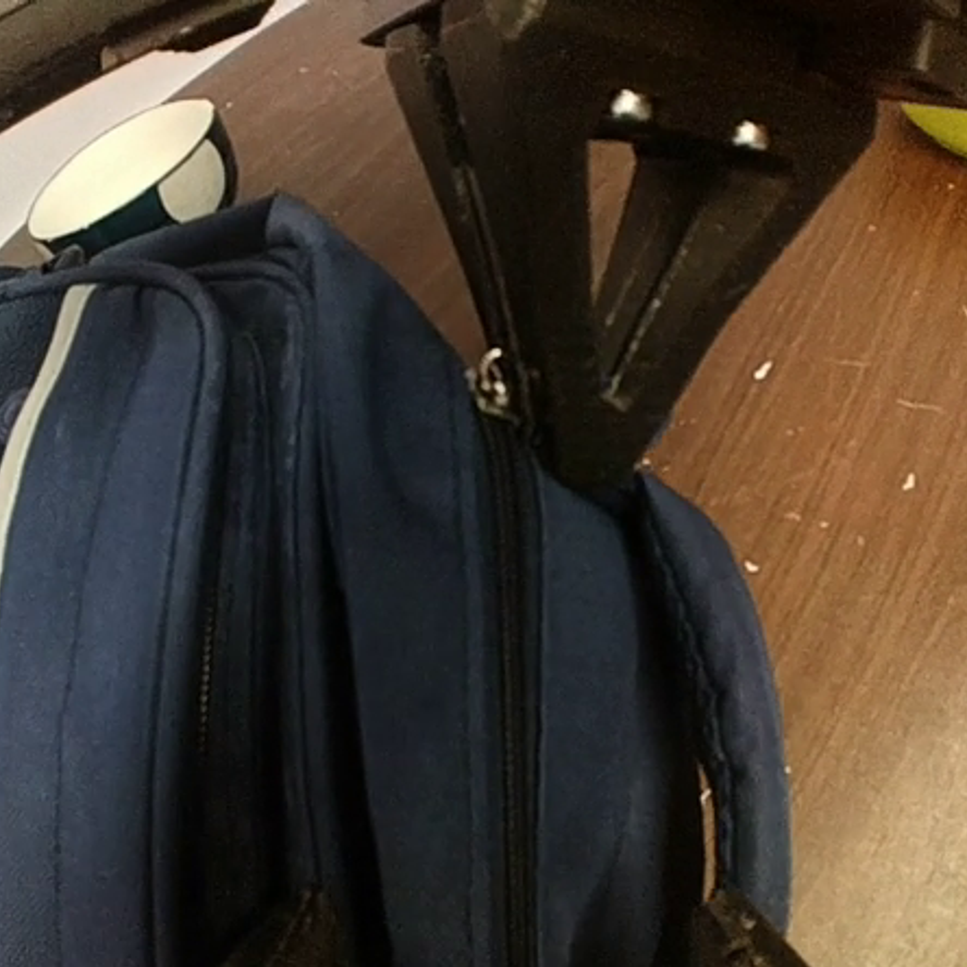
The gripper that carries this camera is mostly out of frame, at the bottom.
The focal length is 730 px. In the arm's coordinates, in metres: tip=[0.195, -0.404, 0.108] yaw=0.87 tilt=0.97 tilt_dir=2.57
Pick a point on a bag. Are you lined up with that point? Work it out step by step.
Bag: pixel (112, 637)
Spot straight below the gripper: (577, 928)
Gap right in the image ~ -0.062 m
Gap up in the image ~ 0.039 m
Image right, in the arm's axes = (cos(yaw), sin(yaw)) = (cos(0.87), sin(0.87)) = (0.645, 0.764)
Image up, in the arm's axes = (-sin(yaw), cos(yaw)) = (-0.764, 0.645)
Move = gap right * image right + gap up * image up = -0.062 * (0.645, 0.764) + 0.039 * (-0.764, 0.645) = (-0.070, -0.022) m
Target = tip + move = (0.195, -0.404) + (-0.070, -0.022) = (0.125, -0.426) m
Length of the move = sqrt((-0.070)**2 + (-0.022)**2) = 0.073 m
Lined up (within 0.02 m)? 0.073 >= 0.02, so no
